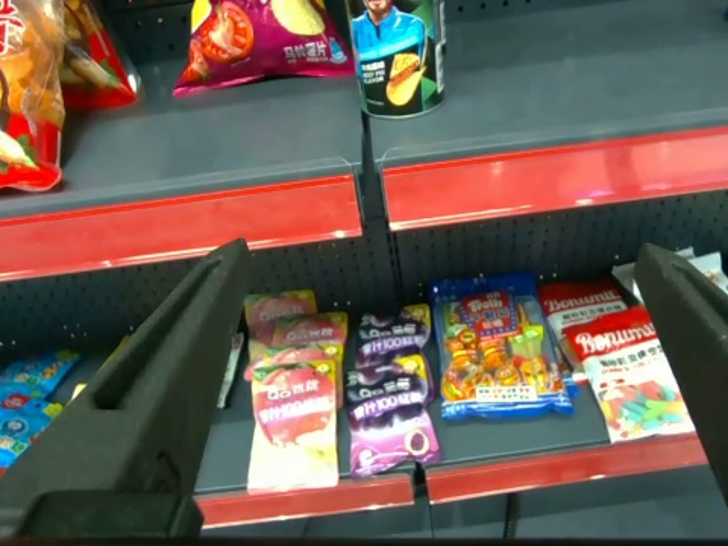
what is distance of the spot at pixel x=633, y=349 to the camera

About 61.1 cm.

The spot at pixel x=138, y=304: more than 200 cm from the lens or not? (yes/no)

No

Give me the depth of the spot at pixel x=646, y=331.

It's roughly 62.2 cm from the lens.

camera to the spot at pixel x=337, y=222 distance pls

Roughly 33.3 cm from the viewpoint.

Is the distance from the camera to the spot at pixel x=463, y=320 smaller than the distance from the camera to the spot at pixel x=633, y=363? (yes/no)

No

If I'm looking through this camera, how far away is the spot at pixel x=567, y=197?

It's about 31.8 cm away.

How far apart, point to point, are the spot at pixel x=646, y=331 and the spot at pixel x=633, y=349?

I'd say 3.5 cm.

